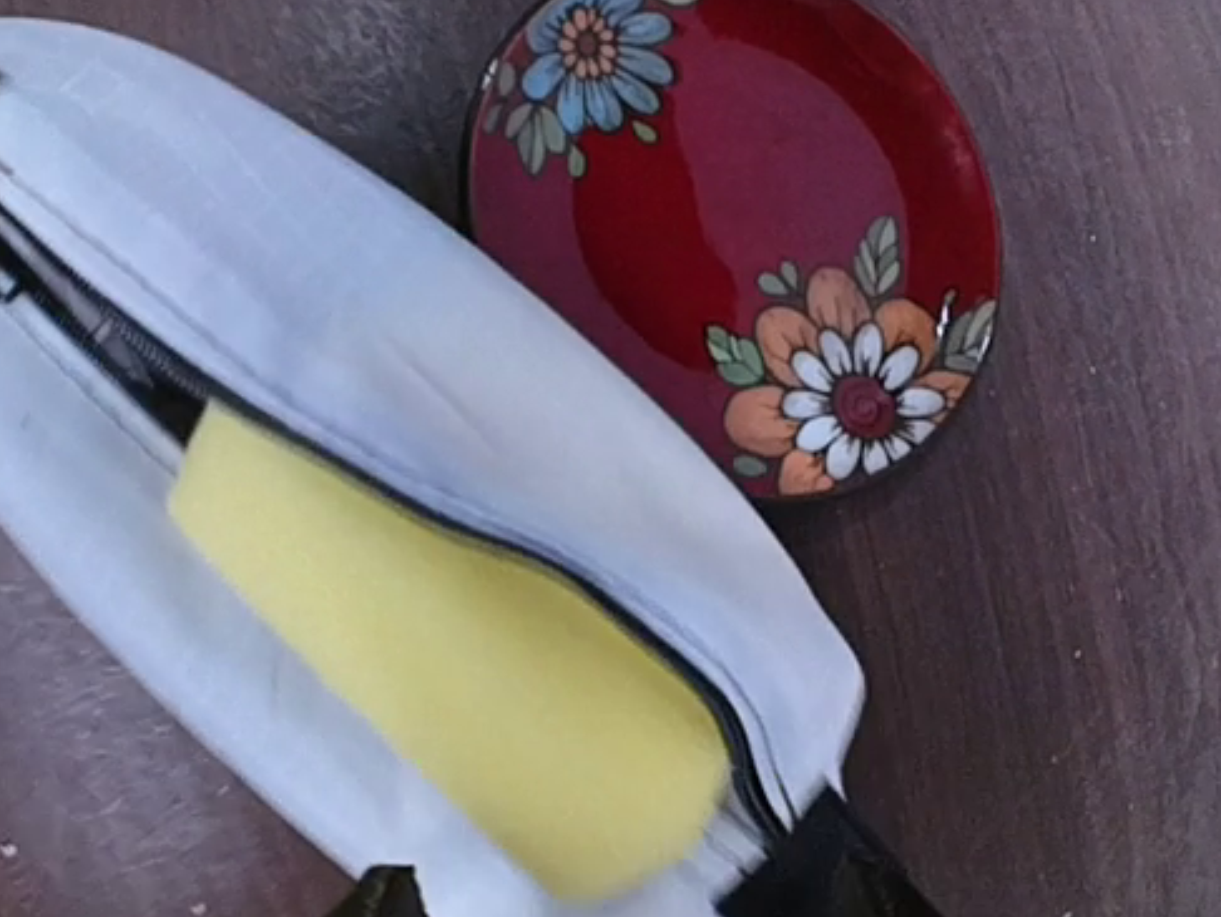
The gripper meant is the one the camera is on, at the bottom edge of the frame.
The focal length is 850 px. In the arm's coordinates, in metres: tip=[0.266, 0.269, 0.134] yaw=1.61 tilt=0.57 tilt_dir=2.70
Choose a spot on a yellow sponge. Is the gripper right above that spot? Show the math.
Yellow sponge: at (498, 682)
Going straight down, the gripper lands at: (591, 854)
Gap right in the picture: about -0.012 m
Gap up in the picture: about 0.025 m
Picture right, in the arm's axes = (cos(yaw), sin(yaw)) = (cos(1.61), sin(1.61)) = (-0.039, 0.999)
Picture up, in the arm's axes = (-sin(yaw), cos(yaw)) = (-0.999, -0.039)
Move = gap right * picture right + gap up * picture up = -0.012 * (-0.039, 0.999) + 0.025 * (-0.999, -0.039) = (-0.025, -0.013) m
New position = tip + move = (0.266, 0.269) + (-0.025, -0.013) = (0.241, 0.256) m
Length of the move = sqrt((-0.025)^2 + (-0.013)^2) = 0.028 m
Lined up (within 0.02 m)? 0.028 >= 0.02, so no
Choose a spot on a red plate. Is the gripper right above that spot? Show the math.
Red plate: at (722, 167)
Going straight down, the gripper lands at: (591, 854)
Gap right in the picture: about 0.061 m
Gap up in the picture: about 0.142 m
Picture right, in the arm's axes = (cos(yaw), sin(yaw)) = (cos(1.61), sin(1.61)) = (-0.039, 0.999)
Picture up, in the arm's axes = (-sin(yaw), cos(yaw)) = (-0.999, -0.039)
Move = gap right * picture right + gap up * picture up = 0.061 * (-0.039, 0.999) + 0.142 * (-0.999, -0.039) = (-0.144, 0.055) m
New position = tip + move = (0.266, 0.269) + (-0.144, 0.055) = (0.122, 0.324) m
Length of the move = sqrt((-0.144)^2 + 0.055^2) = 0.154 m
Lined up (within 0.02 m)? 0.154 >= 0.02, so no
